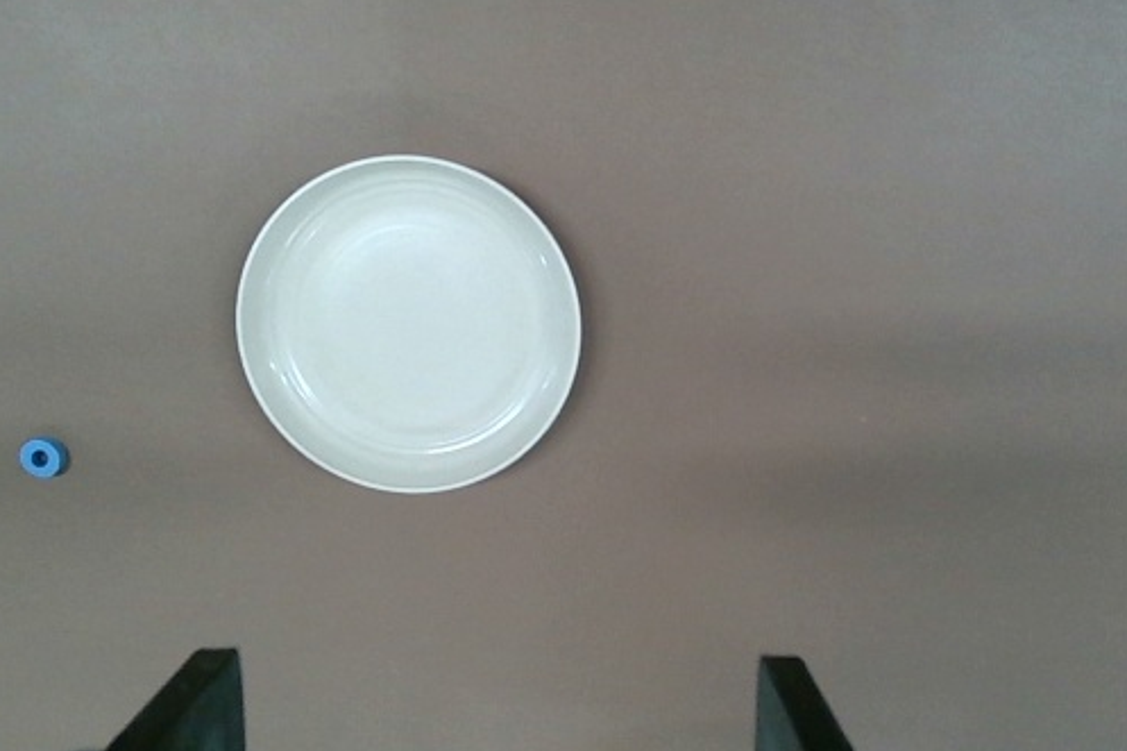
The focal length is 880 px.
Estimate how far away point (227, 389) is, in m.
0.543
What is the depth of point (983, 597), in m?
0.572
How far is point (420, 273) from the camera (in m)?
0.521
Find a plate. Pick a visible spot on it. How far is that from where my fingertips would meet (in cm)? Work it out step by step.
Where the fingertips would meet: at (508, 675), depth ≈ 16.4 cm
Plate: at (407, 296), depth ≈ 52.4 cm
Forward = object depth − fingertip depth = 52.4 − 16.4 = 36.0 cm
Right of the fingertips ≈ -8.4 cm
Down from the fingertips ≈ -9.5 cm
Straight-line distance = √(forward² + right² + down²) = √(36.0² + (-8.4)² + (-9.5)²) = 38.2 cm
